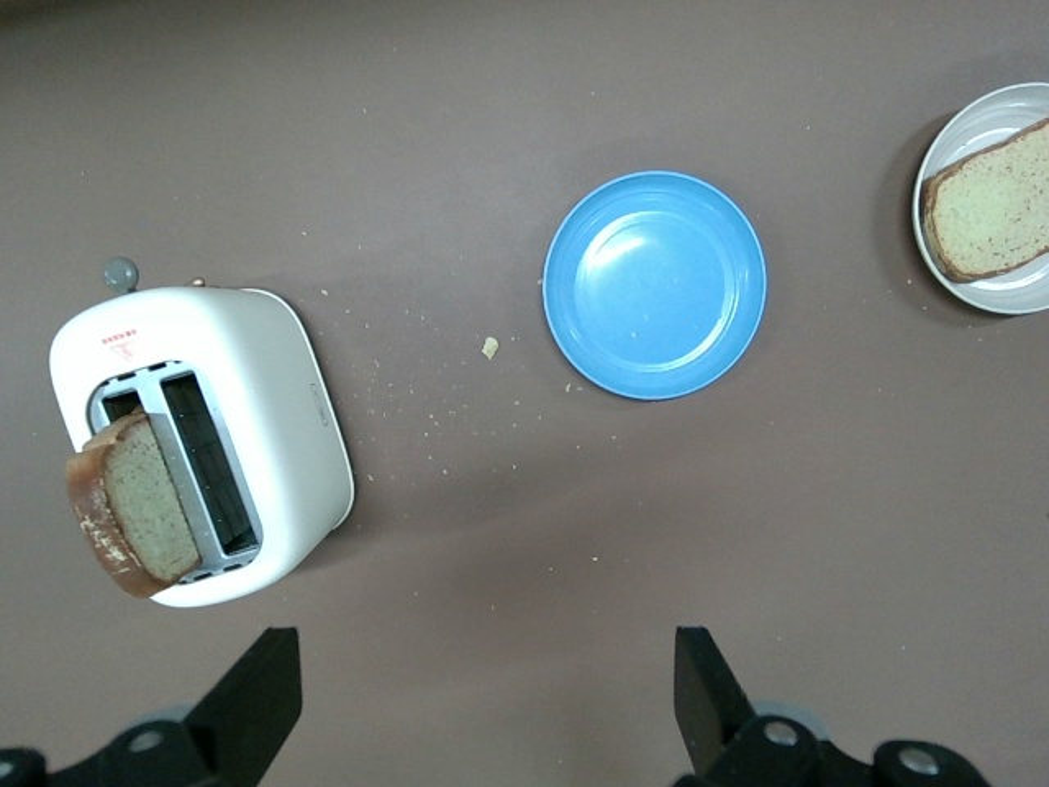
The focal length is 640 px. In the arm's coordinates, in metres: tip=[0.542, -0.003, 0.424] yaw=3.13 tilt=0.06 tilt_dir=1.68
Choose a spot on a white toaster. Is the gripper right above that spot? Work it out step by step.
White toaster: pixel (304, 427)
Spot straight below the gripper: (515, 398)
Error right in the picture ≈ -0.165 m
Error up in the picture ≈ -0.006 m
Picture right, in the arm's axes = (cos(yaw), sin(yaw)) = (cos(3.13), sin(3.13)) = (-1.000, 0.012)
Picture up, in the arm's axes = (-sin(yaw), cos(yaw)) = (-0.012, -1.000)
Move = error right × picture right + error up × picture up = -0.165 × (-1.000, 0.012) + (-0.006) × (-0.012, -1.000) = (0.165, 0.004) m
Goal = tip + move = (0.542, -0.003) + (0.165, 0.004) = (0.707, 0.001) m
Length of the move = √(0.165² + 0.004²) = 0.165 m
Lined up (within 0.02 m)? 0.165 ≥ 0.02, so no
